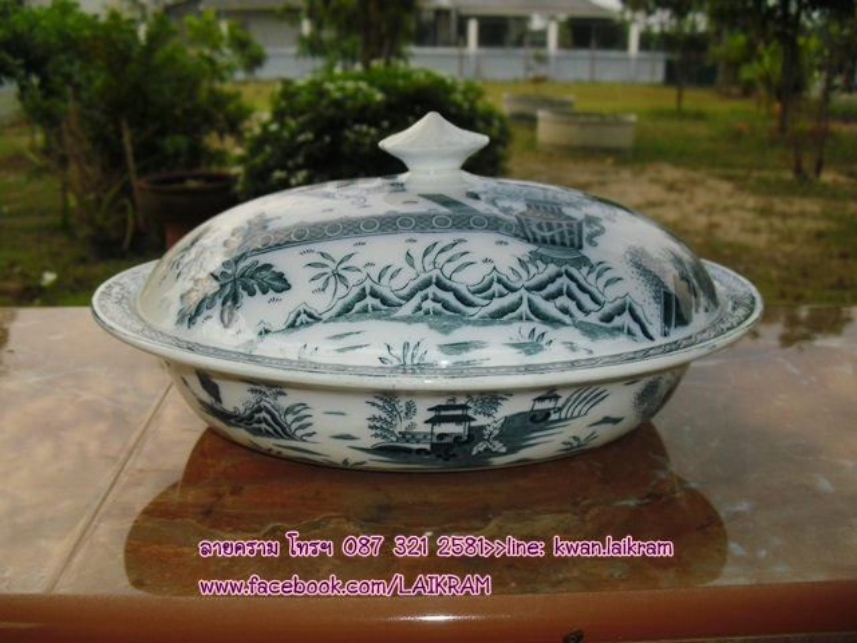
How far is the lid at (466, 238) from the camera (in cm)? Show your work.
Opposite edges: (135, 301), (720, 297)
Physical size ≈ 26.4 cm
Size in pixels = √((720 - 135)² + (301 - 297)²) = 585 px
Focal length ≈ 890 px
Depth = focal length × physical size / size in pixels = 890 × 26.4 / 585 = 40.2 cm
